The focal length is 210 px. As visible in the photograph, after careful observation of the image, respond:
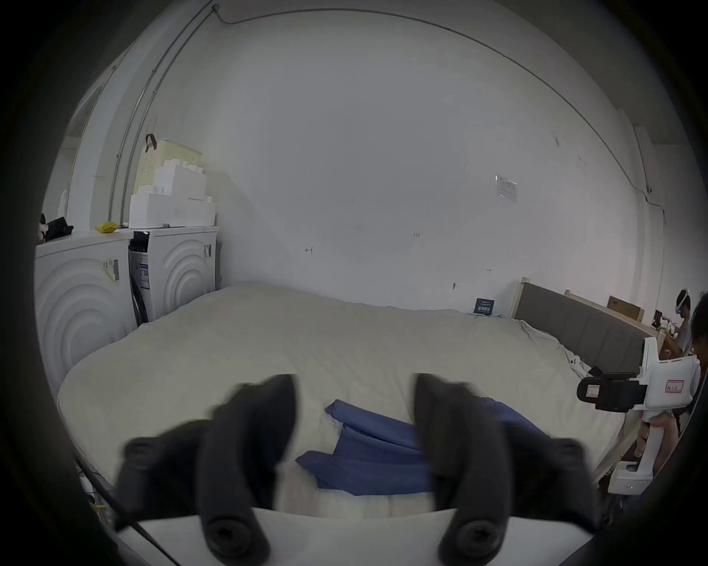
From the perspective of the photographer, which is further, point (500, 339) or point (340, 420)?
point (500, 339)

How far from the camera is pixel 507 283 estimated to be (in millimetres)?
1342

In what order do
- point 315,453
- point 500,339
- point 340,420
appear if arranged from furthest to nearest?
point 500,339, point 340,420, point 315,453

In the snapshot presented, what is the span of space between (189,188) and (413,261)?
1.384 m

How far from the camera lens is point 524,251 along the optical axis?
1.291m

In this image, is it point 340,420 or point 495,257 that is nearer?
point 340,420

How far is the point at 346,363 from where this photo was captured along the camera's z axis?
608 millimetres

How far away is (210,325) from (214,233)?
0.706m

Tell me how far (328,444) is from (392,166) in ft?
4.477

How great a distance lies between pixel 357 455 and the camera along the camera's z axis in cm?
30.2

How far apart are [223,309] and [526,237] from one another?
6.668 ft

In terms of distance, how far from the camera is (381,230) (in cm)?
124.5

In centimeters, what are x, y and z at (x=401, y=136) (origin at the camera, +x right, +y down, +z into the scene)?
(29.9, -95.2, 111.0)

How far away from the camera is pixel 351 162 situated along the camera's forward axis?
3.771 ft

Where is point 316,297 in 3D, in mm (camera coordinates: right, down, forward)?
(-219, 81, 1179)

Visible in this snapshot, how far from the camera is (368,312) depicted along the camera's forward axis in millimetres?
1090

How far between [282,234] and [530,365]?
150.1cm

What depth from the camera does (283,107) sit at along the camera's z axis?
3.394 ft

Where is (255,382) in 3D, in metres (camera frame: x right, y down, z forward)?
(-0.246, 0.245, 0.445)

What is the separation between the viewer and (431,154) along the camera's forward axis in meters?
1.140

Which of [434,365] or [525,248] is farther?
[525,248]

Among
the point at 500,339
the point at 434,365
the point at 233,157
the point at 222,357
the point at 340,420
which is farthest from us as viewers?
the point at 233,157

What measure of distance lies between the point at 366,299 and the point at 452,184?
3.151 feet
